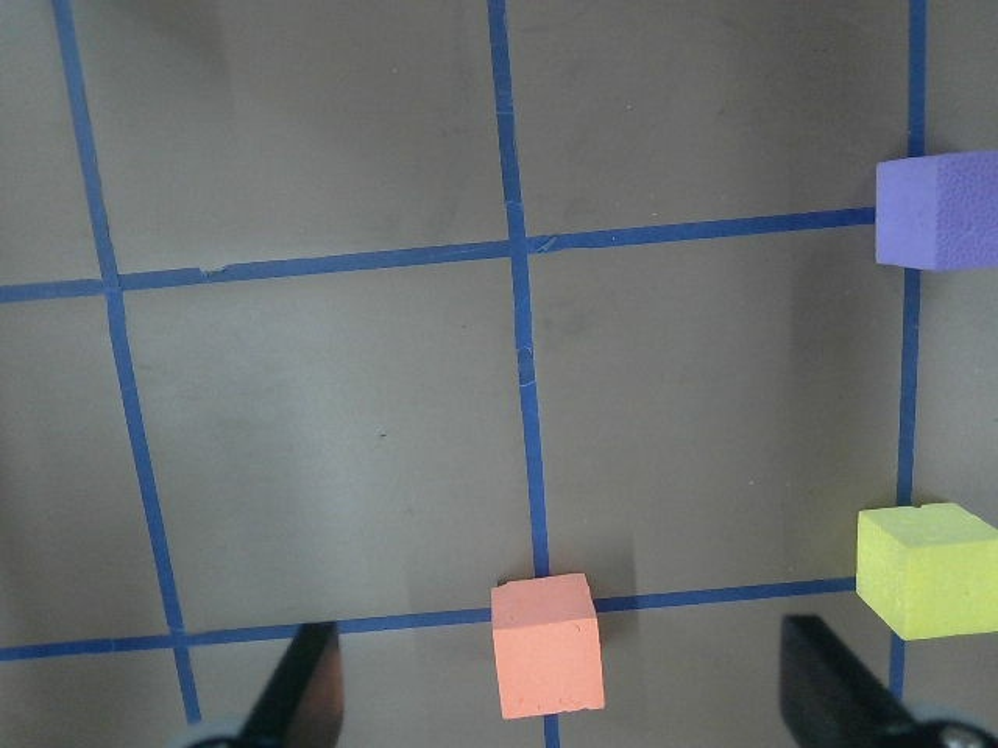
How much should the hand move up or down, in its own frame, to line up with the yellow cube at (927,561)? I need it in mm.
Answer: The up/down offset of the yellow cube at (927,561) from the tool axis, in the gripper's own frame, is 77 millimetres down.
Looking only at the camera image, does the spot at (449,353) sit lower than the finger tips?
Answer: No.
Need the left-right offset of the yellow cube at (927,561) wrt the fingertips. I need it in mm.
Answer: For the fingers to line up with the yellow cube at (927,561), the hand should shift 230 millimetres to the right.
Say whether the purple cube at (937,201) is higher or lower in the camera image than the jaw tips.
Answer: In the camera image, the purple cube at (937,201) appears higher than the jaw tips.
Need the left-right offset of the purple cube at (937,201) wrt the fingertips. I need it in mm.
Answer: For the fingers to line up with the purple cube at (937,201), the hand should shift 210 millimetres to the right.
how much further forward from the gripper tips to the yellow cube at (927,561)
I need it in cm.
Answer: Counting only the direction the gripper points, the yellow cube at (927,561) is ahead of the jaw tips by 24.7 centimetres.
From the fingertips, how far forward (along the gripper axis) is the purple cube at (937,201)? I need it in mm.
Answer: The forward offset of the purple cube at (937,201) from the gripper's fingertips along the tool axis is 225 millimetres.
